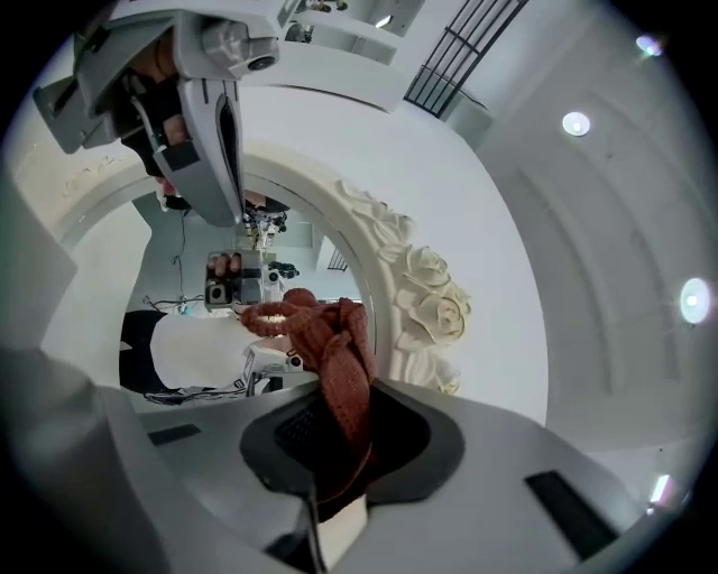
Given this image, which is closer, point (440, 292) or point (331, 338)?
point (331, 338)

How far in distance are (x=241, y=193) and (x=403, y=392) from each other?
171 millimetres

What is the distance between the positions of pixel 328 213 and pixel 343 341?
0.15 metres

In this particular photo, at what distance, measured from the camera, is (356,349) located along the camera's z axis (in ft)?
0.31

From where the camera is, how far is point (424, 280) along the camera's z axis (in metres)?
0.14

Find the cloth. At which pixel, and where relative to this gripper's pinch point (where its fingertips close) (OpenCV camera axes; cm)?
(334, 353), offset (-0.6, -1.9, -1.9)

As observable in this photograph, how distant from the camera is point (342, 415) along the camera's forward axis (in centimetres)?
7.0

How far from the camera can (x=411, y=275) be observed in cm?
14.9

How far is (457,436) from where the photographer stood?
0.04 metres

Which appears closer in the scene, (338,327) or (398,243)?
(338,327)

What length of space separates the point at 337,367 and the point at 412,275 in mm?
103

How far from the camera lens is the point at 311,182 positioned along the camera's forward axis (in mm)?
179

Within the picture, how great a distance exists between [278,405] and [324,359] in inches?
1.26

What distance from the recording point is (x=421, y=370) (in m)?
0.12

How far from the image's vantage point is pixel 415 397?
7.1 centimetres

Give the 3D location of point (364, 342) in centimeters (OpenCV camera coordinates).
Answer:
(0.3, 3.0, 9.6)

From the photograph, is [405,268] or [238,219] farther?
[405,268]

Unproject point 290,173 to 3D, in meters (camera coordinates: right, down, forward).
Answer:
(-0.087, -0.147, 0.180)
